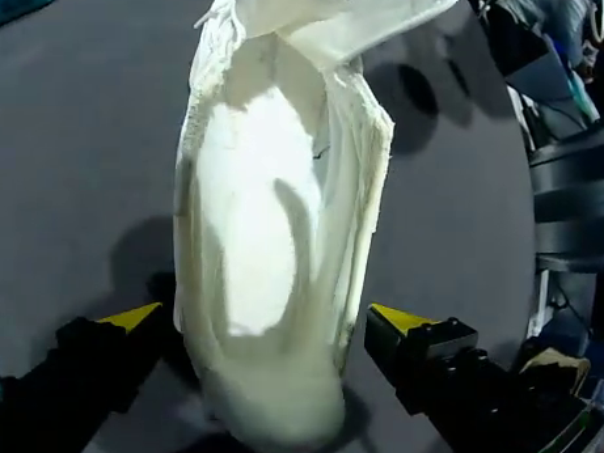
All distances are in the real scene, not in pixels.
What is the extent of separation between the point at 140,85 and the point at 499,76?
45.6cm

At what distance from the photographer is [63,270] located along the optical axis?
143 millimetres

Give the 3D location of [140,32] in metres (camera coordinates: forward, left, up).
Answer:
(0.162, 0.133, 0.164)

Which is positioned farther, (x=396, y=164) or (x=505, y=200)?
(x=505, y=200)

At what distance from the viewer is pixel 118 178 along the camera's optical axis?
158 millimetres

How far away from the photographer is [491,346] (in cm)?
25.4

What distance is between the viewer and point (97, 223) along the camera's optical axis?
6.02 inches

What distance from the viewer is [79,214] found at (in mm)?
148

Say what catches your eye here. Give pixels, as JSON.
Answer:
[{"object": "shoe", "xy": [264, 237]}]

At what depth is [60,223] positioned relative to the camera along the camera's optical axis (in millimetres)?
143

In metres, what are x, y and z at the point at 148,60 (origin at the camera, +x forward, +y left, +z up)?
(0.164, 0.118, 0.130)

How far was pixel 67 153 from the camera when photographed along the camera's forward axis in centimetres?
14.5

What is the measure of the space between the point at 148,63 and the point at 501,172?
38.0 centimetres

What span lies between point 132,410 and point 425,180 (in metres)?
0.31

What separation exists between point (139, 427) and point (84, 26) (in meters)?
0.36

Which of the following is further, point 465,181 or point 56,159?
point 465,181

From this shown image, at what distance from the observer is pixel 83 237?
14.9cm

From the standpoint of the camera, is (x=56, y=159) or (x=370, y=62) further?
(x=370, y=62)
